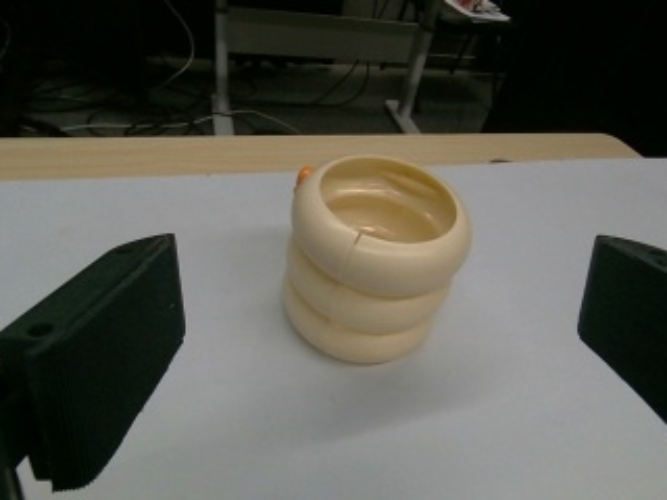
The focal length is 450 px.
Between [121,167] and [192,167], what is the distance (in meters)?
0.061

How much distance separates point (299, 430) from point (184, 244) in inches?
6.34

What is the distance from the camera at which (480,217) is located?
16.28 inches

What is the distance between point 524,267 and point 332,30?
1418mm

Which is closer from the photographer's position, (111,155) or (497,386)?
(497,386)

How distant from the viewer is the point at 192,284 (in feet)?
1.011

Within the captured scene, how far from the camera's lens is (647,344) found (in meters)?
0.080

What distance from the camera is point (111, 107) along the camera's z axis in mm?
1599

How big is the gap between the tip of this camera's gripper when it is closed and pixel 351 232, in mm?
112

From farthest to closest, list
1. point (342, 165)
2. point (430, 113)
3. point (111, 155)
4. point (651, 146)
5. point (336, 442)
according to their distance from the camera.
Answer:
point (430, 113) → point (651, 146) → point (111, 155) → point (342, 165) → point (336, 442)

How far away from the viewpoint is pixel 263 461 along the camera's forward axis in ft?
0.760

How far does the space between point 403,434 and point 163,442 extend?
12.7 centimetres

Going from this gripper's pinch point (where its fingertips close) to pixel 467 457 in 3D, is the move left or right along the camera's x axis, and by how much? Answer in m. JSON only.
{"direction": "right", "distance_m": 0.060}

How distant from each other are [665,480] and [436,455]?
139mm

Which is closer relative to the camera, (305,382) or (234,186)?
(305,382)

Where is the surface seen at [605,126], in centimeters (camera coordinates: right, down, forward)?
(67.8, -31.0, 109.4)

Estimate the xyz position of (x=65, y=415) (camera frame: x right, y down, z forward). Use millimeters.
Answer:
(-37, 23, 63)

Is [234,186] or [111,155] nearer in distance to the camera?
[234,186]

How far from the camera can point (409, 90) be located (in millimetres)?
1766

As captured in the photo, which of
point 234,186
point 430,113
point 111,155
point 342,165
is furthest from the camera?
point 430,113

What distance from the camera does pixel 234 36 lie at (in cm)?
151.5

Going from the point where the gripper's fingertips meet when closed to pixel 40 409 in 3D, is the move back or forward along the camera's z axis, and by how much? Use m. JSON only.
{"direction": "back", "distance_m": 0.052}

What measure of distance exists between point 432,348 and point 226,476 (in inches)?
5.79

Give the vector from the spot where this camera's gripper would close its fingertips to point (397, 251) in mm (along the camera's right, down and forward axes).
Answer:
(17, -7, 108)

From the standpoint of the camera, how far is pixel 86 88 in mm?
1629

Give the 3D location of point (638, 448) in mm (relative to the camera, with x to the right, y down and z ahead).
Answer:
(187, 122, 266)

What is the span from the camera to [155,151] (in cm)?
44.5
